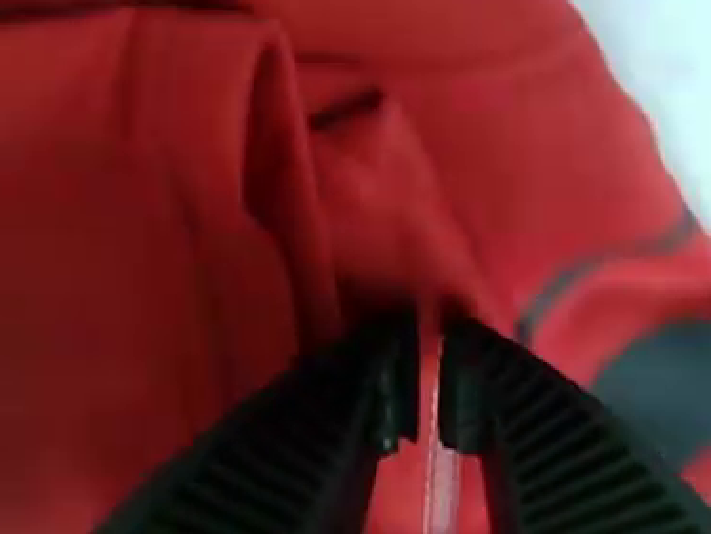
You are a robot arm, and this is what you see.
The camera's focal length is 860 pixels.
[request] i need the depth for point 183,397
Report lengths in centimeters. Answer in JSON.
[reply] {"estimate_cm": 14.0}
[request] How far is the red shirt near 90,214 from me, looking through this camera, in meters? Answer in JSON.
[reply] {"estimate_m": 0.133}
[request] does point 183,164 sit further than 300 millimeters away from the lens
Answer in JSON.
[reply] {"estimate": false}
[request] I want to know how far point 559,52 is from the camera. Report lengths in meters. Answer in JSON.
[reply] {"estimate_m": 0.128}
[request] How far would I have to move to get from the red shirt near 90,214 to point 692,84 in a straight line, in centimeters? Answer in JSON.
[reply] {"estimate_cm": 9.6}
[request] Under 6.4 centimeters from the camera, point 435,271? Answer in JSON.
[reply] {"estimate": false}
